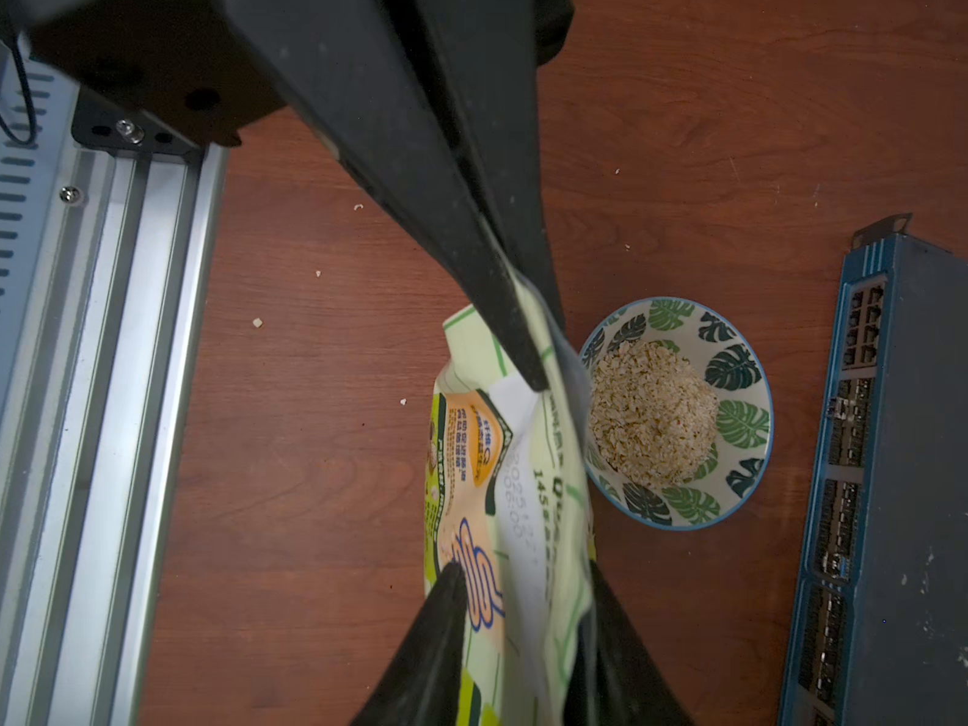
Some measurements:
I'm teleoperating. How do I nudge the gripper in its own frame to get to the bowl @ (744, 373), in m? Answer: It's 0.133 m to the right, 0.035 m down and 0.159 m forward in the gripper's frame.
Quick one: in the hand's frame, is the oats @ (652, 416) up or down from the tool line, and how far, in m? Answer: The gripper's vertical error to the oats @ (652, 416), expressed in its own frame, is 0.063 m down.
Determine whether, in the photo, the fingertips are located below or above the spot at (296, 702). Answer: The fingertips appear above the spot at (296, 702) in the photo.
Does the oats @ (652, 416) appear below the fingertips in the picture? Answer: No.
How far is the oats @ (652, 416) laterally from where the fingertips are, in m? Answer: That's 0.080 m to the right.
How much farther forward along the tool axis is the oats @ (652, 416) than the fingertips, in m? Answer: 0.156 m in the pointing direction.
